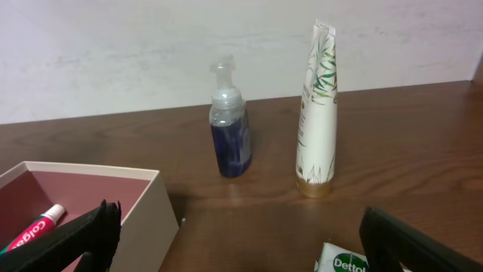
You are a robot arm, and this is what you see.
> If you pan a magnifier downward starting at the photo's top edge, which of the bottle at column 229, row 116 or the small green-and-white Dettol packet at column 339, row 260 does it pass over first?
the bottle
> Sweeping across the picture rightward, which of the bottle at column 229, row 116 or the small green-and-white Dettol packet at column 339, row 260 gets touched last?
the small green-and-white Dettol packet
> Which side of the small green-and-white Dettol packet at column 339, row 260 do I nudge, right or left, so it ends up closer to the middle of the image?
right
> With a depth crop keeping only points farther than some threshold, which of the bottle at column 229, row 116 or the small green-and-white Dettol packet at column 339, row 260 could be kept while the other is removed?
the bottle
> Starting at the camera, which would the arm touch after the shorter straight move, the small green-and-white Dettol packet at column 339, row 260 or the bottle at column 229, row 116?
the small green-and-white Dettol packet
